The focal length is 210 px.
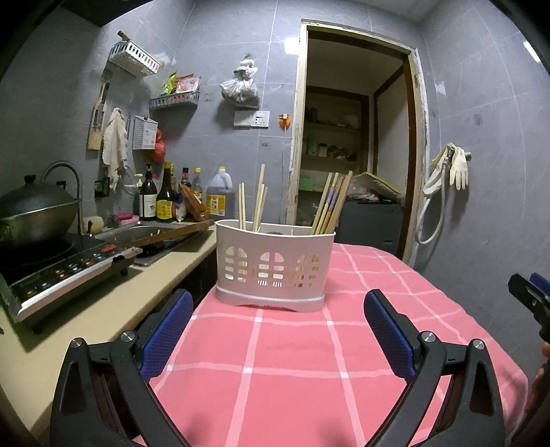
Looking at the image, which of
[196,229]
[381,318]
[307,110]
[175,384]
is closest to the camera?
[381,318]

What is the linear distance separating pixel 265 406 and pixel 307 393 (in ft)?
0.15

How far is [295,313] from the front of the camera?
0.32 meters

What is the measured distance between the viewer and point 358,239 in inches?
54.80

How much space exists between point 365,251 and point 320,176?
69.79 inches

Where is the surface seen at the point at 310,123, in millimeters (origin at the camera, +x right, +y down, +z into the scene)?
(375, -1204, 2106)

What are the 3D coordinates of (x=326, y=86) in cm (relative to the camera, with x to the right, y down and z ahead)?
(56.3, -162.6, 191.0)

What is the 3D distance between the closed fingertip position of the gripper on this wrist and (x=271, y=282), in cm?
19.0

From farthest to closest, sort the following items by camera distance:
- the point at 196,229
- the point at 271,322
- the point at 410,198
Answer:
the point at 410,198 > the point at 196,229 > the point at 271,322

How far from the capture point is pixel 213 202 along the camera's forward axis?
36.50 inches

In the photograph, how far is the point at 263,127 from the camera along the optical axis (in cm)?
93.4

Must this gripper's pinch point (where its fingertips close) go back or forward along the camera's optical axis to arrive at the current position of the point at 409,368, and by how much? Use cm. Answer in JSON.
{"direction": "back", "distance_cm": 7.4}

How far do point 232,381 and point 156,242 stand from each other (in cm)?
45.5

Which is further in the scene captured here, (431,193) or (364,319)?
(431,193)

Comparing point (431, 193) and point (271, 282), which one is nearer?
point (271, 282)

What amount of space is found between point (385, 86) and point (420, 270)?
1.74 metres

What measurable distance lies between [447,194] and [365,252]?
726mm

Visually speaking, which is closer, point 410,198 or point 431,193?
point 431,193

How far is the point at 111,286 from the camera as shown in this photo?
0.970 ft

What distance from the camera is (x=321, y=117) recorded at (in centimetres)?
209.9

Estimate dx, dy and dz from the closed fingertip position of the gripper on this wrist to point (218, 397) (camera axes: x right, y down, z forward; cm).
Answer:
(-5.6, 12.4, 2.2)

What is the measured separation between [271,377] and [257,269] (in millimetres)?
161

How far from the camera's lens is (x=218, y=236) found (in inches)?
12.72

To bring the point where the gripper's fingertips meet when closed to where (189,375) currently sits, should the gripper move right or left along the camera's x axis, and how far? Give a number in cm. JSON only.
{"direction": "left", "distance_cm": 9.3}

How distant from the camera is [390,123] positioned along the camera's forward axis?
1.55 m

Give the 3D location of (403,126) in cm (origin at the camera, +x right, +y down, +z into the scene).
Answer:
(102.8, -86.2, 133.1)

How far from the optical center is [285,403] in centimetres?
15.3
